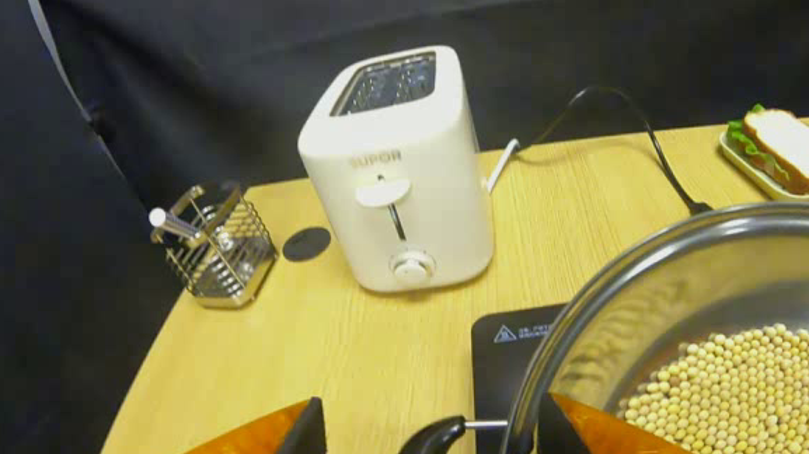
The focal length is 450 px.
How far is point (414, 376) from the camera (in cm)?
29.0
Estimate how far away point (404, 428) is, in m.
0.26
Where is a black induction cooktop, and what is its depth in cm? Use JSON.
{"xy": [513, 342], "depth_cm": 24.9}
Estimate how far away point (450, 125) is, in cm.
27.4
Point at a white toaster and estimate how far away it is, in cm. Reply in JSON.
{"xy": [401, 168], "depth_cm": 28.0}
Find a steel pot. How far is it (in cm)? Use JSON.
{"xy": [806, 265], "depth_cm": 17.9}
